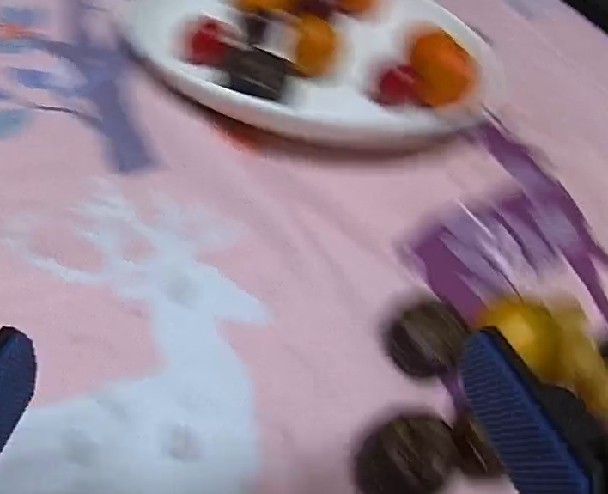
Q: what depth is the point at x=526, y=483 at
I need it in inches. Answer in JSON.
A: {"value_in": 3.3}
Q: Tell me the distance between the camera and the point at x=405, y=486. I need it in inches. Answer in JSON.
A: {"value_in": 6.4}
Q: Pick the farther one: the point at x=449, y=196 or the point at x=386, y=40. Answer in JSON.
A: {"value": "point at x=386, y=40"}
